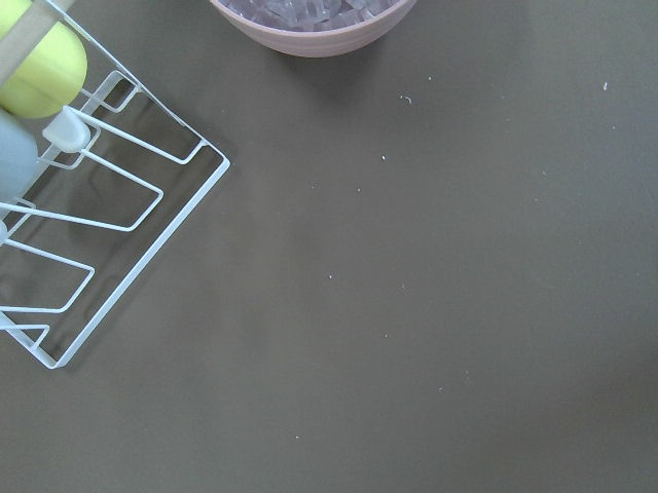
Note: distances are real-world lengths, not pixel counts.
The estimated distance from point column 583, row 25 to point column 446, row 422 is 353 millimetres.
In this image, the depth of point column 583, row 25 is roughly 406 millimetres.
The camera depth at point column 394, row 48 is 413 millimetres.
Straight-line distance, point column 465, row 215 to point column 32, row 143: 333 millimetres.
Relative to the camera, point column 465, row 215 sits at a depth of 396 millimetres.
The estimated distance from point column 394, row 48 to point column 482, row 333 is 252 millimetres.
